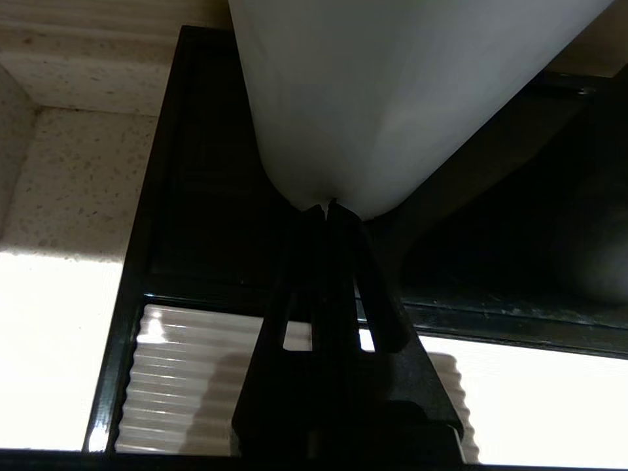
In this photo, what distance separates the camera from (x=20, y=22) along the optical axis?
0.546ft

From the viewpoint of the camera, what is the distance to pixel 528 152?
0.538ft

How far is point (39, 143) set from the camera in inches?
7.94

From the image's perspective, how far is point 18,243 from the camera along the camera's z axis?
0.613 ft

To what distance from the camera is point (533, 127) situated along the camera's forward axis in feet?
0.548

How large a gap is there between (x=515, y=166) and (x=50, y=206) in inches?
7.92

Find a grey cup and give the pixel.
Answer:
(395, 98)

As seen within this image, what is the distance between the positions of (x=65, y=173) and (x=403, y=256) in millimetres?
163

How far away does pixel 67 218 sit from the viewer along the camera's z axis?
0.634 ft

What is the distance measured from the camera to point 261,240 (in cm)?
14.8

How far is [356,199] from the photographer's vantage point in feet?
0.415

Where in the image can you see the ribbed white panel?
(186, 379)

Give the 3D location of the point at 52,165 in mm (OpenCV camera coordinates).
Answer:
(-126, -34, 200)

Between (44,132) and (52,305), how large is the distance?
87 millimetres

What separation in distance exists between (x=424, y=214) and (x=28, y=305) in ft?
0.562

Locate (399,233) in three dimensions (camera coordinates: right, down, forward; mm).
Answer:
(30, -1, 154)
